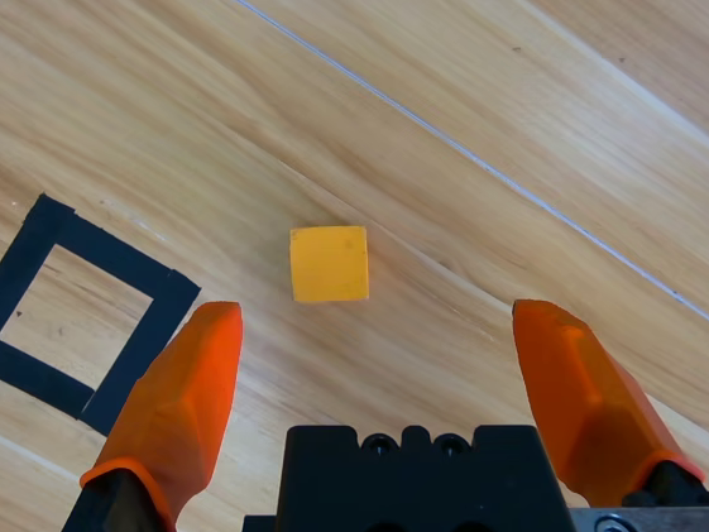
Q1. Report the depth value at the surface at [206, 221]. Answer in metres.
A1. It's roughly 0.290 metres from the lens.

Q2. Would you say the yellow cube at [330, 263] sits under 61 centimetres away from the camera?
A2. yes

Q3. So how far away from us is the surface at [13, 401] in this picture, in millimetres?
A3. The depth is 276 millimetres.

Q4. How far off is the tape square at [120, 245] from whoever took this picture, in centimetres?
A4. It's about 28.4 centimetres away.

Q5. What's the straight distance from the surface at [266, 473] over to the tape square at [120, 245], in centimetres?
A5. 15.8 centimetres

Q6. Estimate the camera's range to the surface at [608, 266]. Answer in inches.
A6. Around 12.5 inches.

